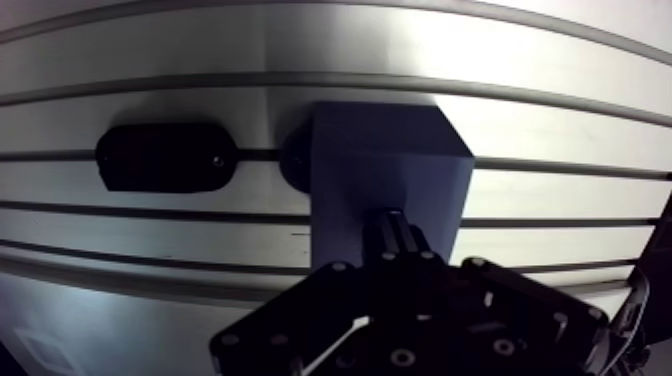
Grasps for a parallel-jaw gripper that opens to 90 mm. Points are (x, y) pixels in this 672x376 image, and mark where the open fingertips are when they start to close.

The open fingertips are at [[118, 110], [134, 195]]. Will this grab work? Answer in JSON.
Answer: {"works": true}

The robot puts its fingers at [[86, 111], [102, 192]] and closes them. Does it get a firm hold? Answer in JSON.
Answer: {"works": false, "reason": "slips"}

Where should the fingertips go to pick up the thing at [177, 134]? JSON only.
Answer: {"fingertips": [[179, 109], [193, 198]]}

